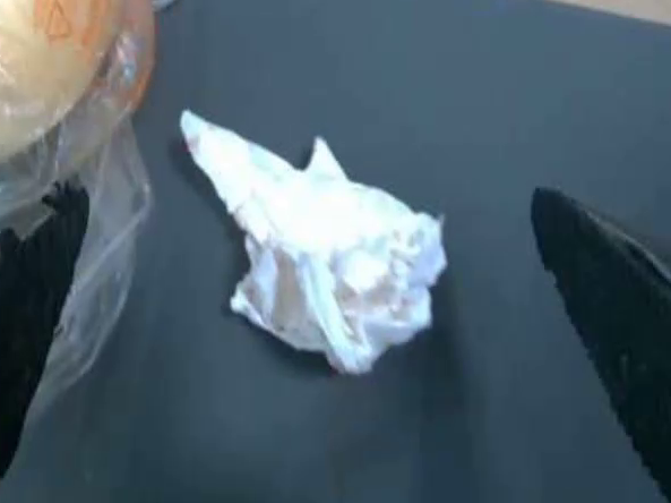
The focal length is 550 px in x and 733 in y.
Operator: Compared with the spot at pixel (96, 146), is the spot at pixel (656, 19) closer to the camera? Write 1 for yes and 0 for no.
Robot: 0
Operator: Camera distance of the small crumpled white tissue at (336, 257)?
Robot: 0.13 m.
Operator: What's the depth of the spot at pixel (53, 211) in this frame?
Robot: 0.11 m.
Operator: When you look at this picture and think about how far things are from the camera, which would you say is nearer, the spot at pixel (594, 44) or the spot at pixel (207, 219)?
Robot: The spot at pixel (207, 219).
Operator: Find the distance between the small crumpled white tissue at (336, 257) and the spot at pixel (286, 185).
Robot: 0.02 m.
Operator: depth of the spot at pixel (377, 212)
Robot: 0.13 m.
